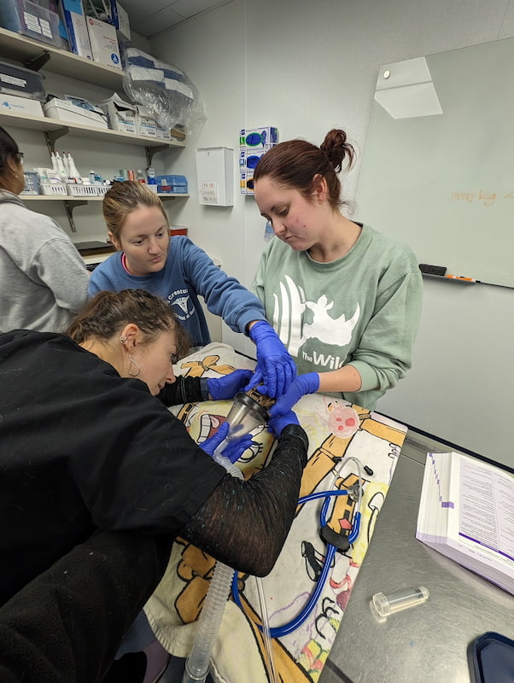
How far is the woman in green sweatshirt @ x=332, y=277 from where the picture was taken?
911 millimetres

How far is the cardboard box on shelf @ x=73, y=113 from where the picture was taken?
1606 millimetres

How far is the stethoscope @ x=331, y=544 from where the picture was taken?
606 millimetres

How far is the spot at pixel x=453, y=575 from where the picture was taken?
591 millimetres

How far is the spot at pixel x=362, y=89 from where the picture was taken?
1484 millimetres

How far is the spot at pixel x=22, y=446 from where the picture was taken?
462 millimetres

